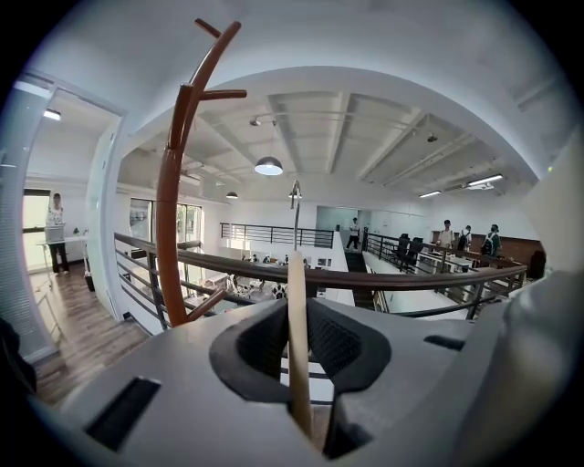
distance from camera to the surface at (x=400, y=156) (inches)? It's roughly 137.9 in from the lens.
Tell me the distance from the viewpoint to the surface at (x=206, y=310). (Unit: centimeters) The surface at (x=206, y=310) sits about 20.1 cm away.
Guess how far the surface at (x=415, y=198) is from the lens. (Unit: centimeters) About 536.6 cm.
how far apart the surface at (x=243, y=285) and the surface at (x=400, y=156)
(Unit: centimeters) Somewhere around 805.4 cm.
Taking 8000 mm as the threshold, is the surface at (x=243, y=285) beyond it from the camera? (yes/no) No.
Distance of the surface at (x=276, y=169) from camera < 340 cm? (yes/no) Yes.
